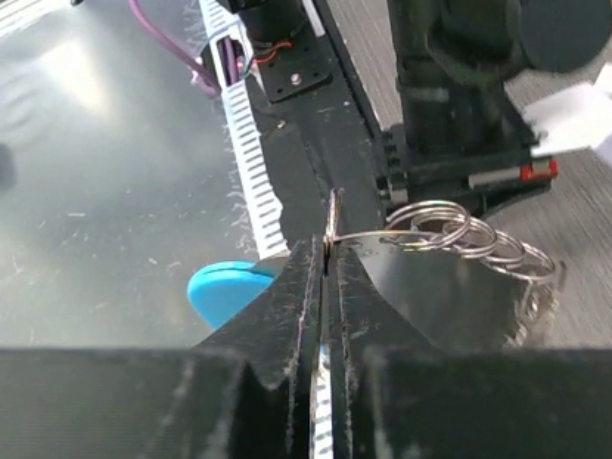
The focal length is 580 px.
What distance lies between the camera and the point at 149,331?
51.2 centimetres

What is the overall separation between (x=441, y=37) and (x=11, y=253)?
20.62 inches

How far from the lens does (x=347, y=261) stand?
0.415ft

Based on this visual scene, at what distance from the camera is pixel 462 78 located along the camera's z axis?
0.261 metres

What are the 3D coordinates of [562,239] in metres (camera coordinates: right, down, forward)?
(0.191, 0.008, 0.421)

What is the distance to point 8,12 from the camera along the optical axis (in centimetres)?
85.0

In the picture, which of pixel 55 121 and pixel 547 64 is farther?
pixel 55 121

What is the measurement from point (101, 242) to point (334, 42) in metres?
0.311

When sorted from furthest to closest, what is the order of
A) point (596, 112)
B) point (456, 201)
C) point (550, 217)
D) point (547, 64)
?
point (550, 217), point (456, 201), point (596, 112), point (547, 64)

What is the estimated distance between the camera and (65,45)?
759mm

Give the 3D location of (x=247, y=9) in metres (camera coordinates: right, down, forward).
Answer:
(-0.058, -0.215, 0.555)

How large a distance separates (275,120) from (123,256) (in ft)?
0.641

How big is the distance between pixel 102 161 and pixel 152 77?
0.116 m

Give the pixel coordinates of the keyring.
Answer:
(378,232)

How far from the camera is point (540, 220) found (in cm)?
43.3

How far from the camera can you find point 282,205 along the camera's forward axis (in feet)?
1.707

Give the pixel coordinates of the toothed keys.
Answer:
(543, 281)

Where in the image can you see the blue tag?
(226, 292)

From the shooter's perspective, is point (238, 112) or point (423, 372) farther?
point (238, 112)

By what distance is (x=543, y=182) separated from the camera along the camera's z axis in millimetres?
317
